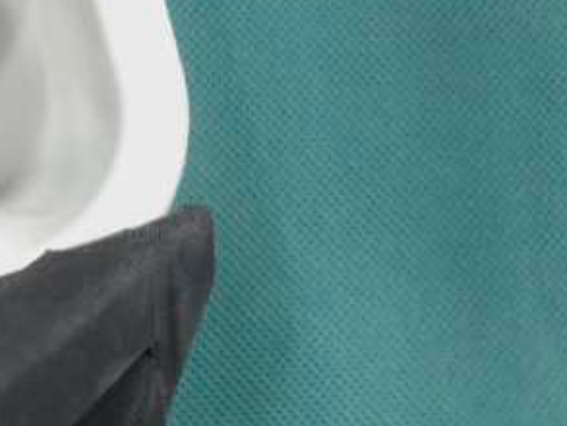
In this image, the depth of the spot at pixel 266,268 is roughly 22 cm.
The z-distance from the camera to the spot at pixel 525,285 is 22 cm.
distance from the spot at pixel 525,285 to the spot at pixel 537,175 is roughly 2 cm
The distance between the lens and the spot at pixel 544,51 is 22 cm.
